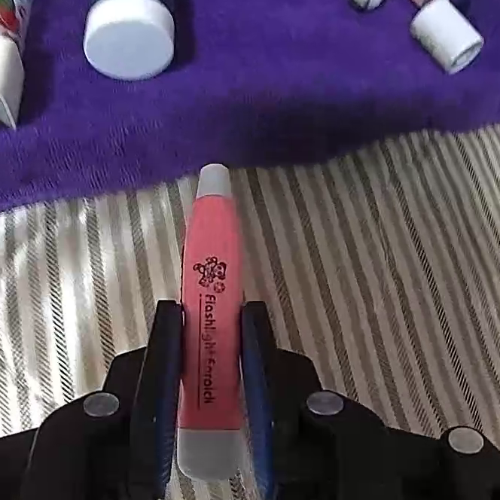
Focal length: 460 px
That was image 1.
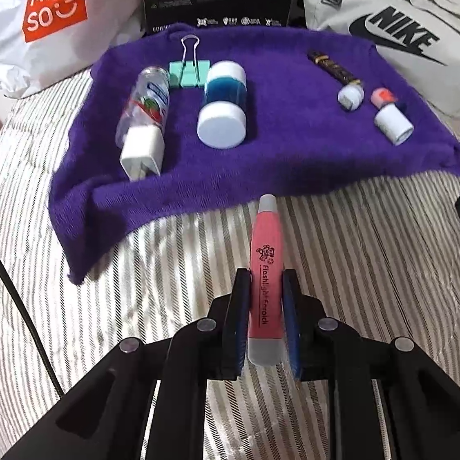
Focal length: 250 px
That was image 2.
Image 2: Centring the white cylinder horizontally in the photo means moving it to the left.
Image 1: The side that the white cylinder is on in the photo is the right.
